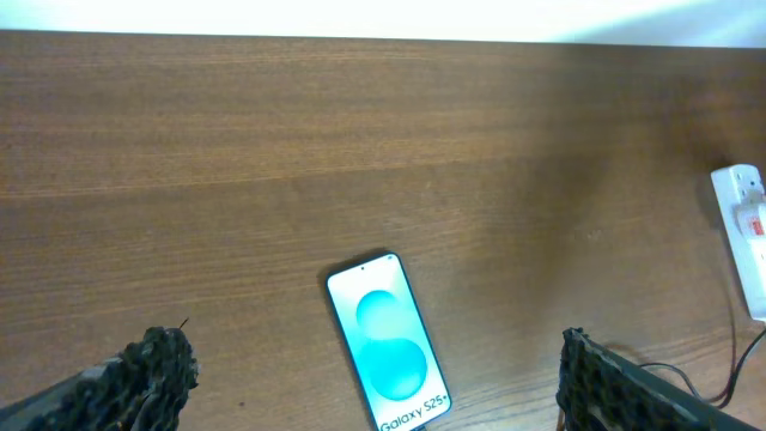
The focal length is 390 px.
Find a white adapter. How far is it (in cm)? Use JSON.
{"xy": [737, 184], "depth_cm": 51.6}
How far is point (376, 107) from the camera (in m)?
0.411
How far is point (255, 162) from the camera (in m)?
0.364
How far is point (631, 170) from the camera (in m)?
0.499
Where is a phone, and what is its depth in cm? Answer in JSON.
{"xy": [400, 376], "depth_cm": 35.4}
